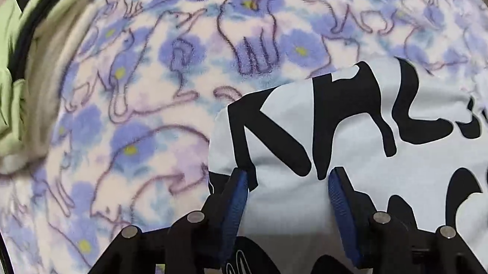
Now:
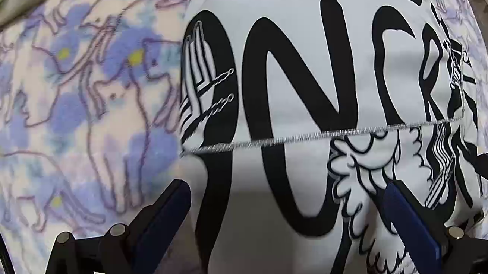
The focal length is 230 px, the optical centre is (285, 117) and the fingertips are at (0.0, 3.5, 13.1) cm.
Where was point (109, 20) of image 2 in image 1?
[121, 213]
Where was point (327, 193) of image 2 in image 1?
out of view
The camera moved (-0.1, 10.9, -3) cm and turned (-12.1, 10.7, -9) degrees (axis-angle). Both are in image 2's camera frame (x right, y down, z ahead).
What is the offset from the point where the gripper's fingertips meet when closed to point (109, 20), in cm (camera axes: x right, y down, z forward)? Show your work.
Same point in image 1: (121, 213)
Lens distortion: too large to triangulate
Depth ≈ 14.3 cm
Right of the camera ≈ -15.4 cm
Down from the camera ≈ -8.5 cm
From the fingertips = (right, down, depth) − fingertips = (-15.4, -8.5, 14.3) − (0.0, 3.5, 13.1) = (-15.4, -12.0, 1.2) cm
Between the fingers? no
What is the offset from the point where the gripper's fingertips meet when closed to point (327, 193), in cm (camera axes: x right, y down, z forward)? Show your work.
Same point in image 1: out of view, so can't triangulate
Depth ≈ 12.6 cm
Right of the camera ≈ 2.4 cm
Down from the camera ≈ 4.3 cm
From the fingertips = (right, down, depth) − fingertips = (2.4, 4.3, 12.6) − (0.0, 3.5, 13.1) = (2.4, 0.8, -0.5) cm
Between the fingers? maybe
